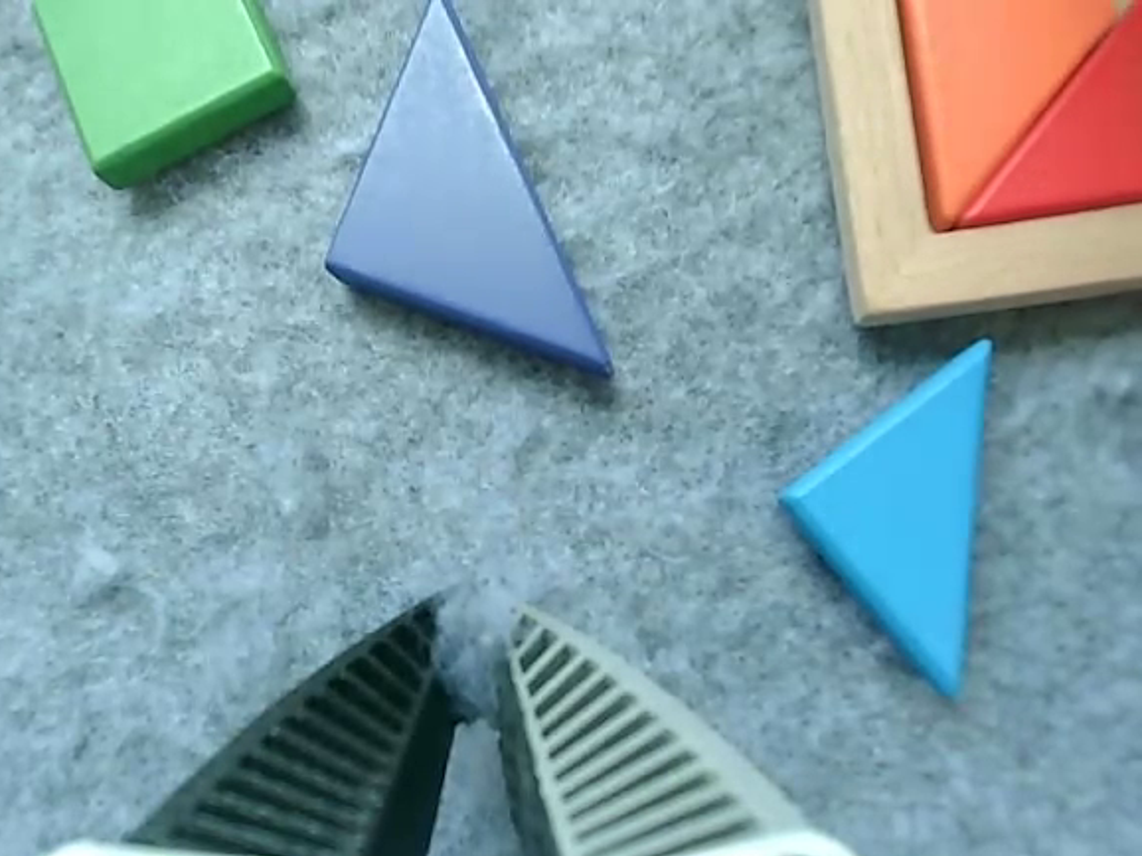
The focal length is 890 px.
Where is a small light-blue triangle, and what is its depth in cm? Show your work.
Location: (886, 509)
Edges: (782, 503), (973, 519)
Span in pixels = √((973 − 782)² + (519 − 503)²) = 192 px
Real span ≈ 2.4 cm
Distance from the camera = focal length × real span ÷ span in pixels = 890 × 2.4 ÷ 192 = 11.1 cm
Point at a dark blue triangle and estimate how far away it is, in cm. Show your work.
Location: (445, 236)
Edges: (330, 271), (527, 184)
Span in pixels = √((527 − 330)² + (271 − 184)²) = 215 px
Real span ≈ 3.2 cm
Distance from the camera = focal length × real span ÷ span in pixels = 890 × 3.2 ÷ 215 = 13.2 cm
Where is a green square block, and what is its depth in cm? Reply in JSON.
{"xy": [164, 78], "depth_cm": 14.2}
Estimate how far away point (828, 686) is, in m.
0.12
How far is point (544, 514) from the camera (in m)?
0.13
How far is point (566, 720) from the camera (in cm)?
10.1
